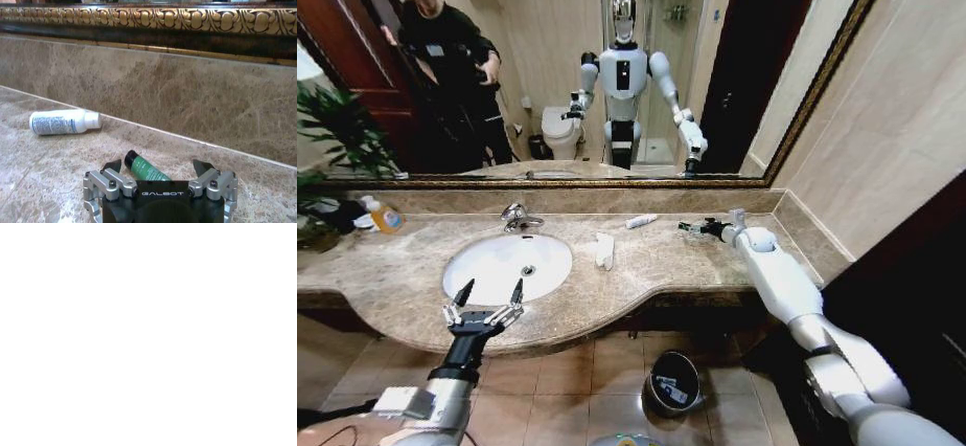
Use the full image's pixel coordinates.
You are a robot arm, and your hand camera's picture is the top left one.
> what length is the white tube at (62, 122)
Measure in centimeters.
14.1cm
